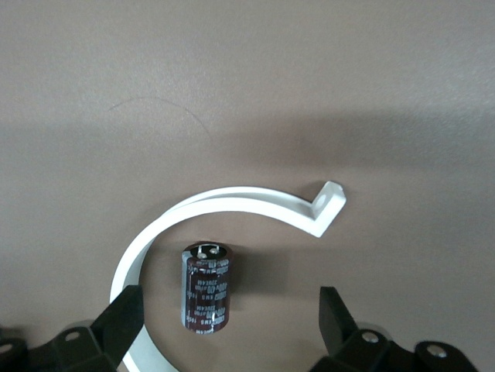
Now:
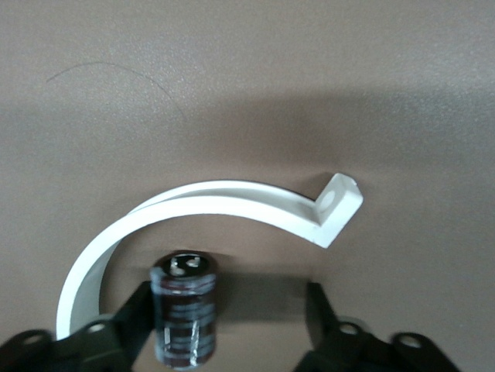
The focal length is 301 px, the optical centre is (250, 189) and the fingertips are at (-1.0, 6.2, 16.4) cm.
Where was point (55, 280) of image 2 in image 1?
[104, 265]
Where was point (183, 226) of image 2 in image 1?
[208, 222]
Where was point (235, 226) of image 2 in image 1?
[249, 221]
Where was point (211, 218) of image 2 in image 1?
[230, 215]
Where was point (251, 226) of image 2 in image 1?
[261, 221]
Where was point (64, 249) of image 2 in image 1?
[114, 240]
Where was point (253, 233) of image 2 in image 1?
[262, 227]
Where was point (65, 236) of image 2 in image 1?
[114, 231]
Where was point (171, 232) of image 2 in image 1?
[198, 226]
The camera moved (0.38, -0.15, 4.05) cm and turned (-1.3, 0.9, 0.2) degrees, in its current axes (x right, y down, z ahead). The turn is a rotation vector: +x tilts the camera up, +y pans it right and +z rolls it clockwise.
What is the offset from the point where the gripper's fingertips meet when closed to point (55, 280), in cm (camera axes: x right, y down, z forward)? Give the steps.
Same point in image 1: (104, 265)
Lens distortion: small
Corrected for the turn = (104, 265) rotated by (1.3, -0.9, -0.2) degrees = (99, 259)
Disparity in x = 99 - 55 = 44 px
Pixels from centre = 99 - 250 = -151 px
Depth = (focal length × move right - pixels from centre × move ahead) / disparity = (301 × 0.38 - (-151) × 4.05) / 44 = (114.38 - (-611.55)) / 44 = 725.93 / 44 = 16.5 cm
Right of the camera = (x - centre x) × depth / focal length = (55 - 250) × 16.5 / 301 = -10.7 cm
Down from the camera = (y - centre y) × depth / focal length = (280 - 189) × 16.5 / 301 = 5.0 cm
From the fingertips = (right, down, depth) - fingertips = (-10.7, 5.0, 16.5) - (-1.0, 6.2, 16.4) = (-9.7, -1.2, 0.1) cm
Would the fingertips close on that exact spot? no
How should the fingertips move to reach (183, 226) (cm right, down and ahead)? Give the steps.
Same point in image 1: (208, 222)
Lens distortion: small
Corrected for the turn = (208, 222) rotated by (1.3, -0.9, -0.2) degrees = (203, 215)
Disparity in x = 203 - 183 = 20 px
Pixels from centre = 203 - 250 = -47 px
Depth = (focal length × move right - pixels from centre × move ahead) / disparity = (301 × 0.38 - (-47) × 4.05) / 20 = (114.38 - (-190.35)) / 20 = 304.73 / 20 = 15.2 cm
Right of the camera = (x - centre x) × depth / focal length = (183 - 250) × 15.2 / 301 = -3.4 cm
Down from the camera = (y - centre y) × depth / focal length = (226 - 189) × 15.2 / 301 = 1.9 cm
From the fingertips = (right, down, depth) - fingertips = (-3.4, 1.9, 15.2) - (-1.0, 6.2, 16.4) = (-2.4, -4.3, -1.2) cm
Would the fingertips close on that exact spot? no
